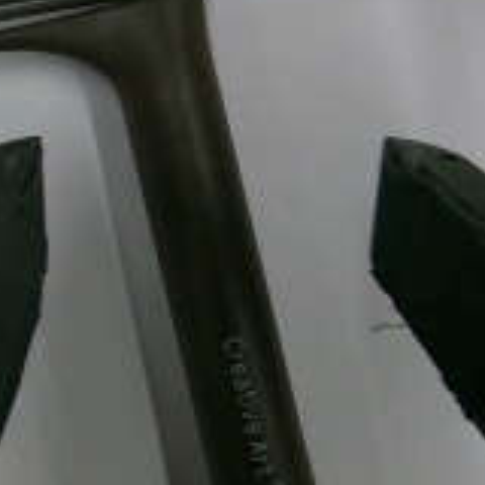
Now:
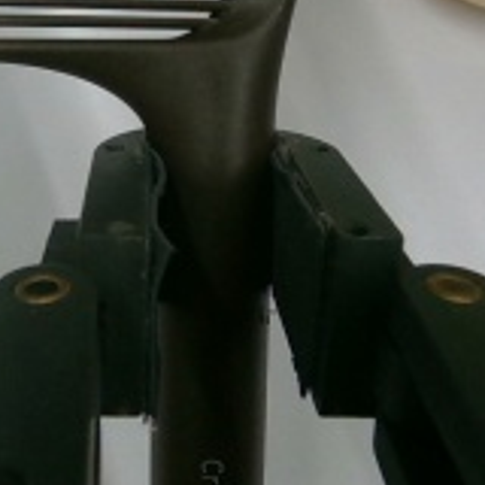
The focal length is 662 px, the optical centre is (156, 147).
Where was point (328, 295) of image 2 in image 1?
on the gripper
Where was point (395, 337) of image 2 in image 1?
on the gripper
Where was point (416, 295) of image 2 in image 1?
on the gripper
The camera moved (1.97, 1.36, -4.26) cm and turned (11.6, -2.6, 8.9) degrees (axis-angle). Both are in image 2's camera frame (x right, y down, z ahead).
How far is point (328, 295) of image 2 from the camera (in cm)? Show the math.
In image 1: it moves with the camera, so can't triangulate
Depth ≈ 7.0 cm
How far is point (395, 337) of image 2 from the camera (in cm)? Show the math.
In image 1: it moves with the camera, so can't triangulate
Depth ≈ 6.8 cm
